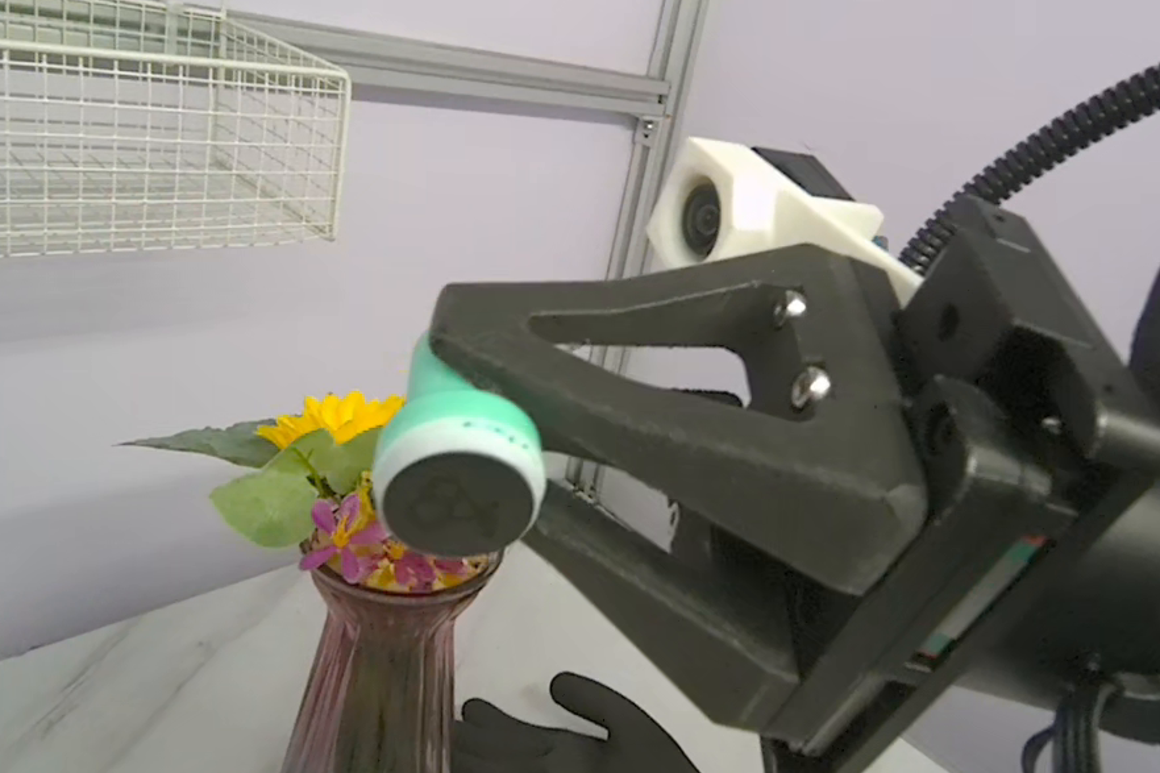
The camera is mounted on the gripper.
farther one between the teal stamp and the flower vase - The flower vase.
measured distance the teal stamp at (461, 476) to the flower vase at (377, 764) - 36 cm.
